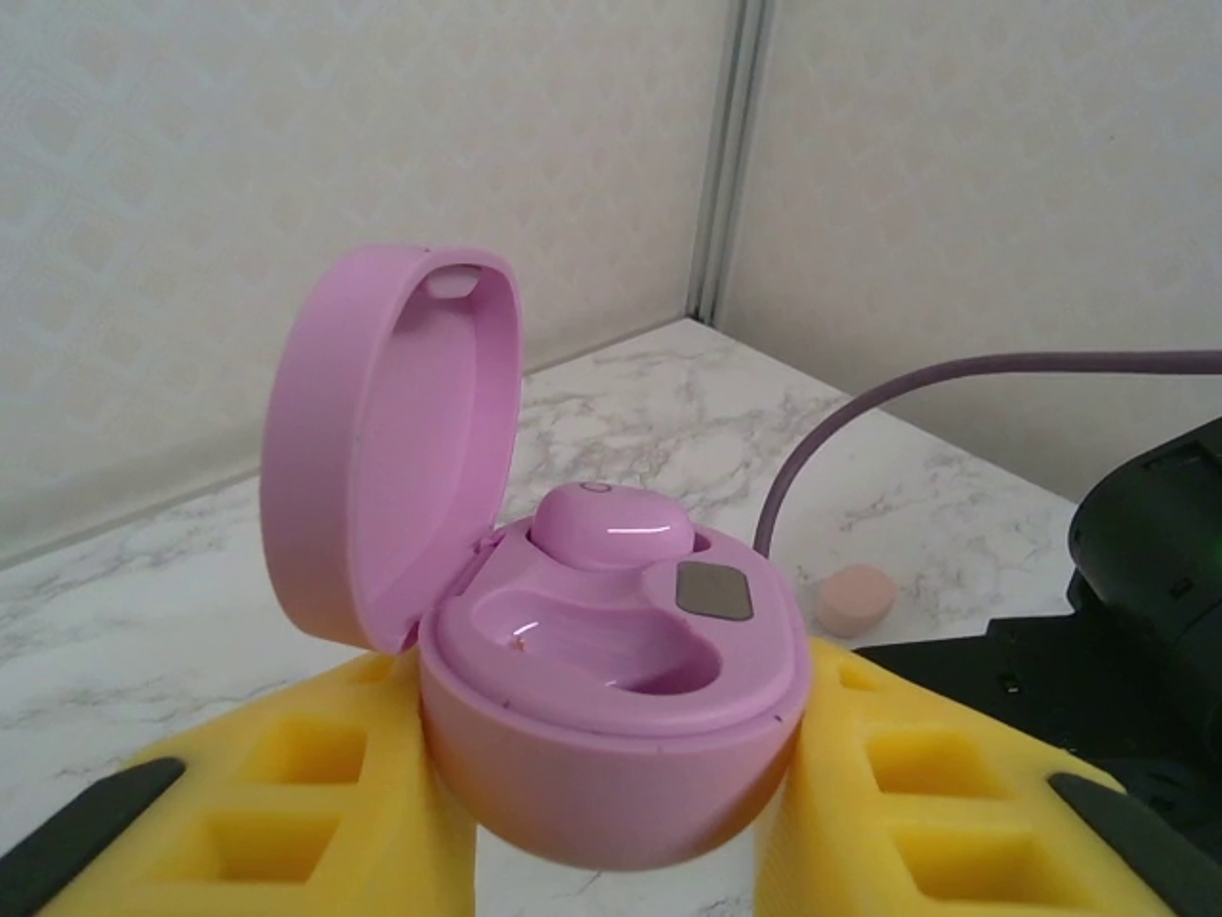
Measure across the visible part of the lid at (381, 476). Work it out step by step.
Real size ≈ 3.7 cm
Endpoints: (352, 644), (422, 249)
Apparent size = √((422 − 352)² + (644 − 249)²) = 401 px
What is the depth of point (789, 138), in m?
0.804
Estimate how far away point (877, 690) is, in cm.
7.3
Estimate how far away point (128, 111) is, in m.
0.444
